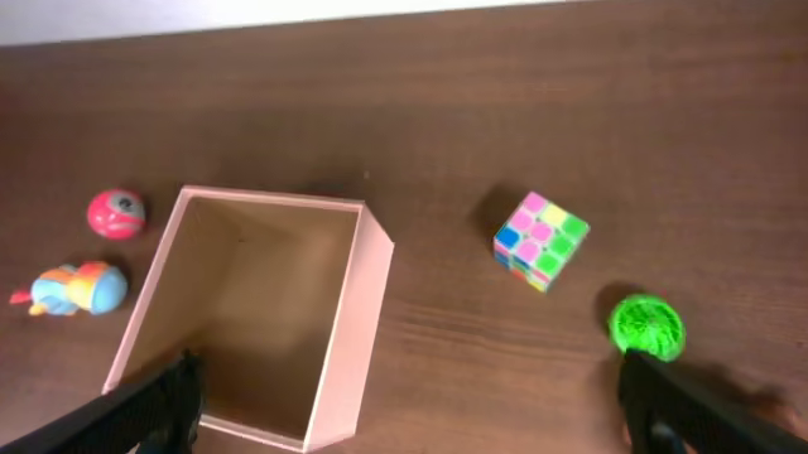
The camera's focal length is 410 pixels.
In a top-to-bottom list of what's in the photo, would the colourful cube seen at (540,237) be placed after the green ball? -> no
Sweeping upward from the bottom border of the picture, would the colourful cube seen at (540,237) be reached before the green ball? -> no
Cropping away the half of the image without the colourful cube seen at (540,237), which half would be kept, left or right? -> right
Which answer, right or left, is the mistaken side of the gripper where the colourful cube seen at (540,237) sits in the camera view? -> left
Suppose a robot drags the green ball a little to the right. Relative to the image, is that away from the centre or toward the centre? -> away from the centre
